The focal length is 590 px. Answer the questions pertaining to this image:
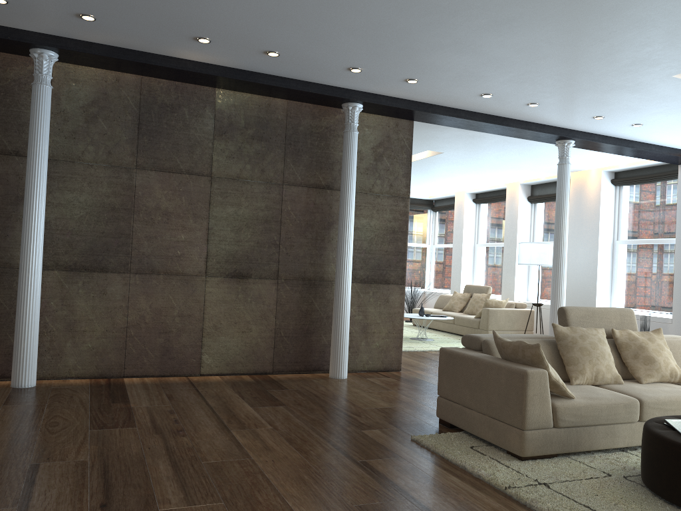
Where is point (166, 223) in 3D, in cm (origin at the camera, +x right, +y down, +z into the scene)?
(-170, -31, 577)

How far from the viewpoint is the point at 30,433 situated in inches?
149

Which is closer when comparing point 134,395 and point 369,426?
point 369,426

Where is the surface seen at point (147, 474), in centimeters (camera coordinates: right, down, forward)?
(-104, 118, 318)

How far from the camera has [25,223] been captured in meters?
5.04

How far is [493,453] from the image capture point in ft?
12.5

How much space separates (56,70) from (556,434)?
5.15m

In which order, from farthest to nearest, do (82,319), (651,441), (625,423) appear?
(82,319) > (625,423) > (651,441)

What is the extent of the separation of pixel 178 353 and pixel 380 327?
2.23m

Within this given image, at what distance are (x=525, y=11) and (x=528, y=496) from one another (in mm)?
3121

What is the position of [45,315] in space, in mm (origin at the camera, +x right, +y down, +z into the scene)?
(-2680, 547, 5358)

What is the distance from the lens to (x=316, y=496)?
300cm

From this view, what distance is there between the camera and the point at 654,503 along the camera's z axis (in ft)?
10.1

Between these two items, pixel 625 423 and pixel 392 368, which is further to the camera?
pixel 392 368

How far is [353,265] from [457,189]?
23.3ft

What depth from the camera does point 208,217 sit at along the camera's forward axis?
593cm

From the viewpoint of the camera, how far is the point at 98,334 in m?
5.53

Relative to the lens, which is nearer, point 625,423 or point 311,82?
point 625,423

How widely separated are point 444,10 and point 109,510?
367 cm

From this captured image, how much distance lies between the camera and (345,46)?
489cm

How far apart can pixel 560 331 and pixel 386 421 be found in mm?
1514

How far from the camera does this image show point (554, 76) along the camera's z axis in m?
5.35

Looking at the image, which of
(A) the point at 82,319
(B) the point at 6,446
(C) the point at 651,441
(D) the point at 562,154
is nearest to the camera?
(C) the point at 651,441
